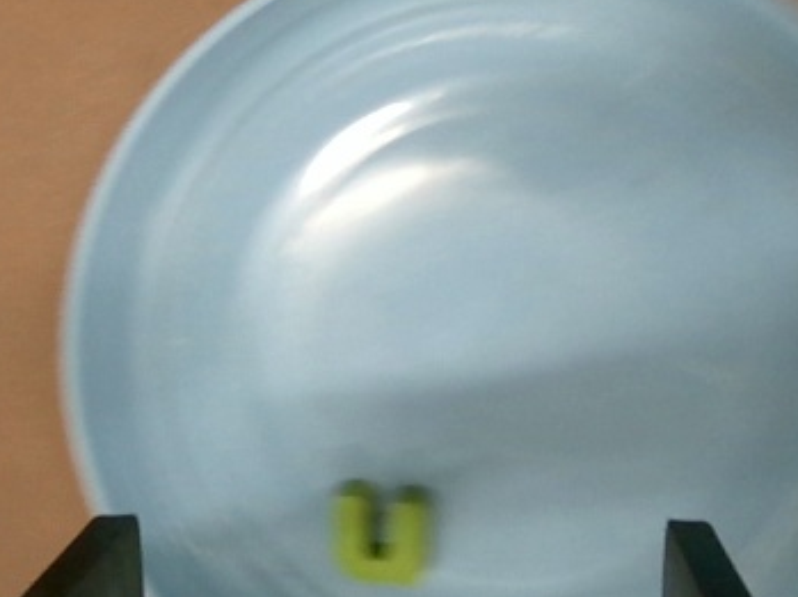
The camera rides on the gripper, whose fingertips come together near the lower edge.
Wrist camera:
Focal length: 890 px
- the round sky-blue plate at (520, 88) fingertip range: 106 millimeters.
